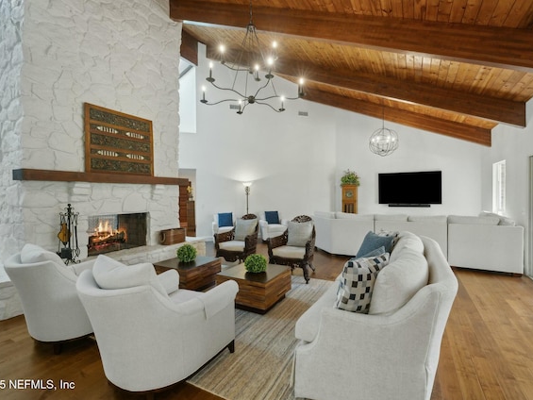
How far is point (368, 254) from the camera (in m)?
2.312
